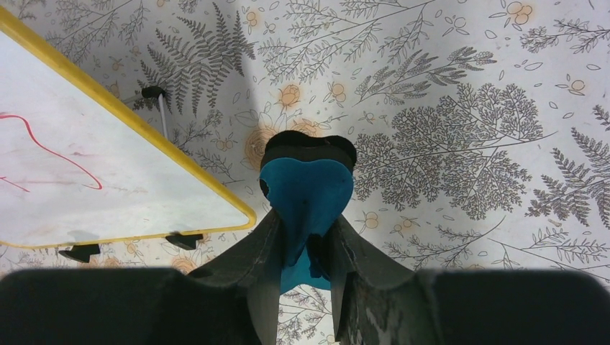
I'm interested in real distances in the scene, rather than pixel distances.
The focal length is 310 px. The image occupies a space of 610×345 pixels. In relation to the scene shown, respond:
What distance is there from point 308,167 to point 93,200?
0.22 m

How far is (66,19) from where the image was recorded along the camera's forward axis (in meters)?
0.36

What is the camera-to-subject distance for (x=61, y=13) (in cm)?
35.8

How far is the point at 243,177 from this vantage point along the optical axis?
309mm

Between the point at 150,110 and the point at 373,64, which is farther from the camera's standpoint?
the point at 150,110

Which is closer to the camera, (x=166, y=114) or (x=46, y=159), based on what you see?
(x=46, y=159)

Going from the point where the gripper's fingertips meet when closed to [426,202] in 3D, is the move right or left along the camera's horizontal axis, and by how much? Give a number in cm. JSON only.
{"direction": "right", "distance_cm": 10.0}

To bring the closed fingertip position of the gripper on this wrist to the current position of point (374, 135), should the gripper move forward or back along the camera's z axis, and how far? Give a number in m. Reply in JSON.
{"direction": "forward", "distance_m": 0.117}

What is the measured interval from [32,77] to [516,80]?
11.56 inches

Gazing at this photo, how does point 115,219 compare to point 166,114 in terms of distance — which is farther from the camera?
point 166,114

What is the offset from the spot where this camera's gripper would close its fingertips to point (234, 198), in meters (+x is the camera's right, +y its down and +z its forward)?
(-0.055, -0.001, 0.088)

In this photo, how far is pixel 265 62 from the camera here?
289 mm

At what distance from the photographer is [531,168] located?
0.766 feet

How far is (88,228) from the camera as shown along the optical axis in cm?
31.1

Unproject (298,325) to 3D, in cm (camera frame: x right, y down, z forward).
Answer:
(-1.0, 14.8, 30.8)

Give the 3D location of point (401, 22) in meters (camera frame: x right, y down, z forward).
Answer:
(0.075, -0.124, 0.250)

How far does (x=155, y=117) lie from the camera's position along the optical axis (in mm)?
334

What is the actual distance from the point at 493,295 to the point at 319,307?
0.953ft

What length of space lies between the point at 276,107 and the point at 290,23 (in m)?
0.07

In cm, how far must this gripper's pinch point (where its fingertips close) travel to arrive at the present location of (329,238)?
2.8

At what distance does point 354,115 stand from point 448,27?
98 millimetres

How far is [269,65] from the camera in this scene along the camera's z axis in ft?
0.94

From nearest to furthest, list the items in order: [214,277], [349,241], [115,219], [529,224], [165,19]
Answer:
[214,277] → [349,241] → [529,224] → [115,219] → [165,19]

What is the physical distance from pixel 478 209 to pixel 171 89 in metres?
0.31

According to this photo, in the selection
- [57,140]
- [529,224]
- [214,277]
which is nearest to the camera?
[214,277]

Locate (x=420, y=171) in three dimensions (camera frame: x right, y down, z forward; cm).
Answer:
(9.3, -0.4, 25.8)

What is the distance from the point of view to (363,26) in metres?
0.26
